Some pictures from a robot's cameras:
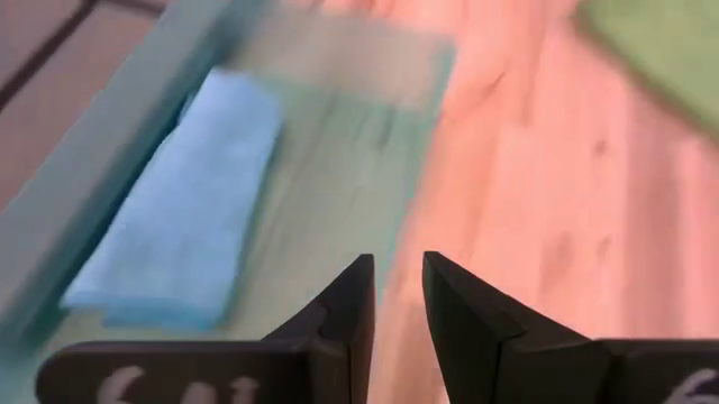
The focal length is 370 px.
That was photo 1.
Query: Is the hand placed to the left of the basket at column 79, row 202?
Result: No
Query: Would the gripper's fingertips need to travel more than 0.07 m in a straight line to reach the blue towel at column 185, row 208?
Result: Yes
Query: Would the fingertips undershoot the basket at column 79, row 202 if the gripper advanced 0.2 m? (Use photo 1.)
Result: No
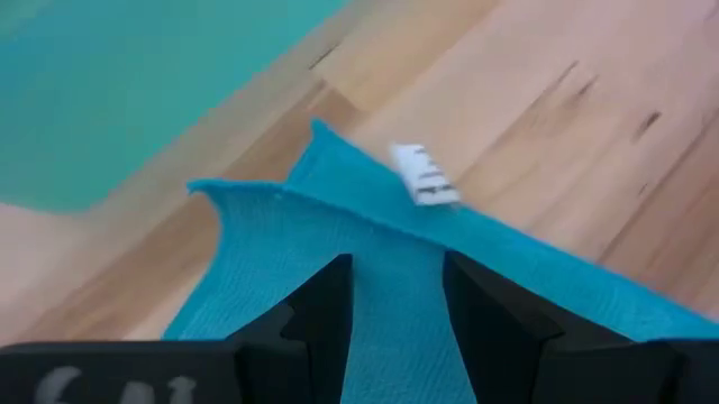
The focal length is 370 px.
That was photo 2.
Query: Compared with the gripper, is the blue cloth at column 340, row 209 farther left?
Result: Yes
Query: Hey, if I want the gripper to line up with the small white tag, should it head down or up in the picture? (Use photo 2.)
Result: up
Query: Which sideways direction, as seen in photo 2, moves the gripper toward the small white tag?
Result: right
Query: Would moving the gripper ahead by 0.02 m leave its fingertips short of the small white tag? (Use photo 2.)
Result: Yes
